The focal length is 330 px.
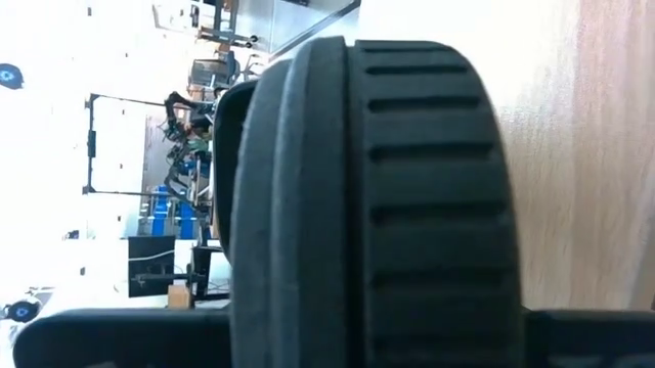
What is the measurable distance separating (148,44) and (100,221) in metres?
1.968

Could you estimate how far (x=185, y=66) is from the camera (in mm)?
3679

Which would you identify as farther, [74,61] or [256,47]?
[256,47]

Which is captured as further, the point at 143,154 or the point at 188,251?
the point at 143,154

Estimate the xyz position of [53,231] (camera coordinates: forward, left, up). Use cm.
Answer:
(337.9, 284.6, -46.1)

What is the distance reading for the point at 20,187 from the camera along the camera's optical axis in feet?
10.648

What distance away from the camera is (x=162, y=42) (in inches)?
140.01

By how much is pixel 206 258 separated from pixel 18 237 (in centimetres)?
204.4

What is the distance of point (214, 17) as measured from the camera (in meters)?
3.719

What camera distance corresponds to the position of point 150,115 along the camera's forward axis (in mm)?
3550

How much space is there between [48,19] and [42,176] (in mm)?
1527

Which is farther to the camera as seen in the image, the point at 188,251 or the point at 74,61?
the point at 74,61

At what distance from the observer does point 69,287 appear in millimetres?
3419

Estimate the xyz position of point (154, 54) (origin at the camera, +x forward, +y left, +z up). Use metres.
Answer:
(3.540, 1.893, 1.426)

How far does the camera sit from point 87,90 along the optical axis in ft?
11.008

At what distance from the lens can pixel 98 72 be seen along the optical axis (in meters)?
3.368

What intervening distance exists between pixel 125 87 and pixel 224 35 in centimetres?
121.3

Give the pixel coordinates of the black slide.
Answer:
(369, 194)
